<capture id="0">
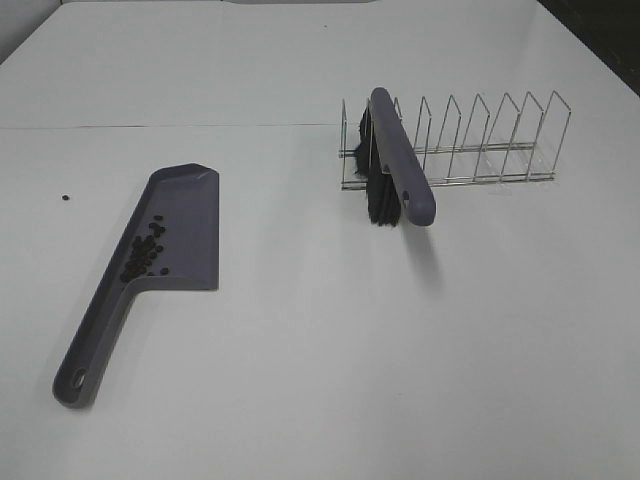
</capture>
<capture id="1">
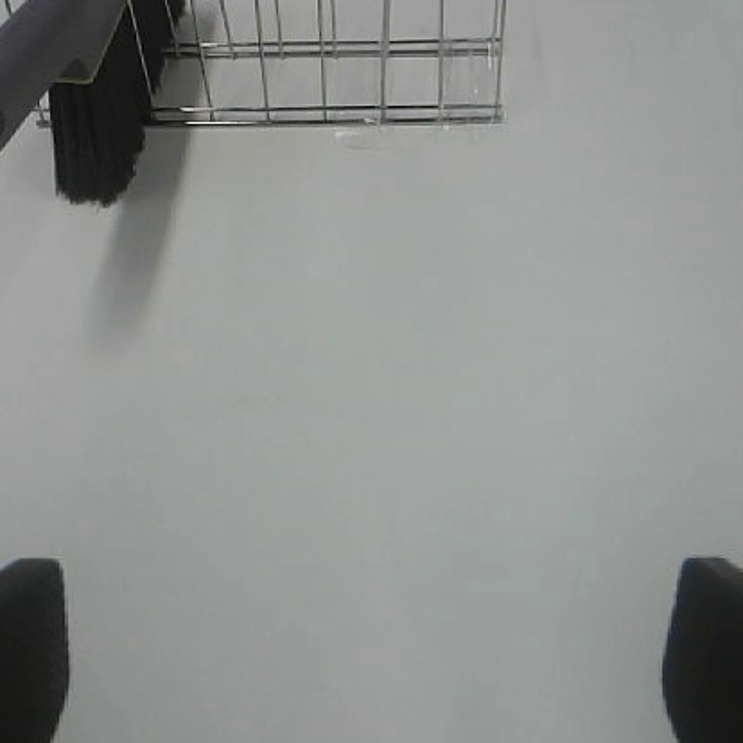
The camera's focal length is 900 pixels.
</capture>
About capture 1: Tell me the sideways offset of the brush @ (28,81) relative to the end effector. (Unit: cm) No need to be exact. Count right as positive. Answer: -13
